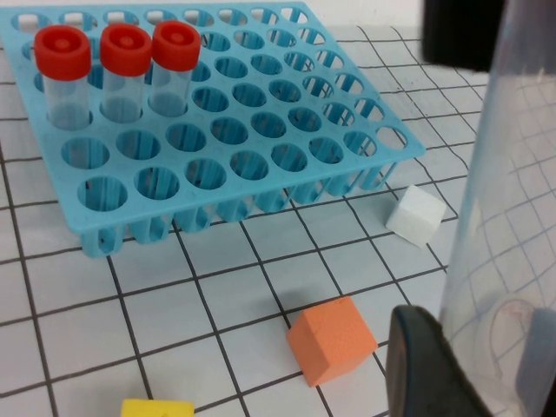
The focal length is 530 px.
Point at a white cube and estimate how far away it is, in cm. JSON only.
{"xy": [415, 217], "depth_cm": 42.4}
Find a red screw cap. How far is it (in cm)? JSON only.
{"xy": [62, 48], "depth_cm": 29.5}
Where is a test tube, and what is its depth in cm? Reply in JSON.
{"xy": [124, 43], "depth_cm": 31.2}
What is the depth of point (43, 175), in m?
0.367
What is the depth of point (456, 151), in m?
0.536
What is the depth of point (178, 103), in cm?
36.1
